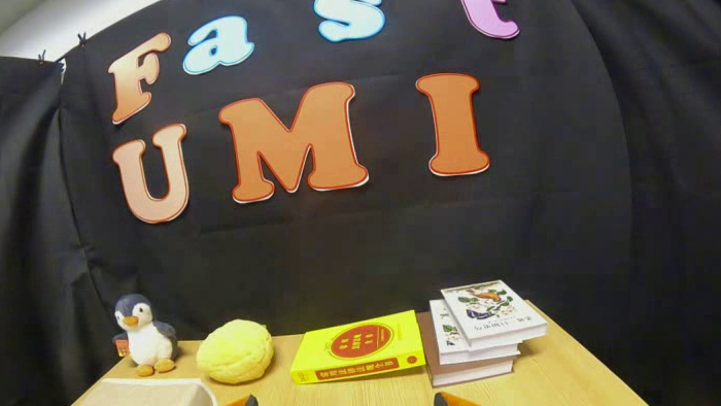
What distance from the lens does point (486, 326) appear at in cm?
50.7

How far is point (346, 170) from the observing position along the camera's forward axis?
83.5 centimetres

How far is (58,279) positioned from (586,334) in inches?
67.74

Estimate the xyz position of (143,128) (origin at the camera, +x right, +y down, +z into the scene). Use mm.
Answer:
(-643, -294, 859)

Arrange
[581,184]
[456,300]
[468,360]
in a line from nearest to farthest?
[468,360], [456,300], [581,184]

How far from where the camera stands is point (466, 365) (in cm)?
48.2

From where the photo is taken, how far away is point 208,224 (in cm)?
86.4

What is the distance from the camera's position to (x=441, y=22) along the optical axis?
2.646 feet

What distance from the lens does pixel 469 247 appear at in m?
0.834

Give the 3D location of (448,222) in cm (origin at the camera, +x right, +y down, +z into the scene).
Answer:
(22.2, 5.0, 83.4)

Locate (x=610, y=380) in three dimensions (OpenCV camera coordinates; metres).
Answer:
(0.413, 0.296, 0.357)

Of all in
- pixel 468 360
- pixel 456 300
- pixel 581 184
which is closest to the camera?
pixel 468 360

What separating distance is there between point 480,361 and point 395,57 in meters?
0.820

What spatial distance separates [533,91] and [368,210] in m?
0.599

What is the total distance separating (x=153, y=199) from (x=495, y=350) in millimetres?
972

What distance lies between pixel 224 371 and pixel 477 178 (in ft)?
2.520

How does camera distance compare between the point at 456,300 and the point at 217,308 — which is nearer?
the point at 456,300

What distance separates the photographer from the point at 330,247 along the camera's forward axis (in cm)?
84.9

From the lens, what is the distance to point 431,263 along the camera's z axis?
33.02 inches

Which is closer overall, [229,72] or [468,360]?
[468,360]

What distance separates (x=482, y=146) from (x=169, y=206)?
87.2 centimetres

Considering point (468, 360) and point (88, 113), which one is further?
point (88, 113)

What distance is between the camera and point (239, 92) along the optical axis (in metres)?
0.839
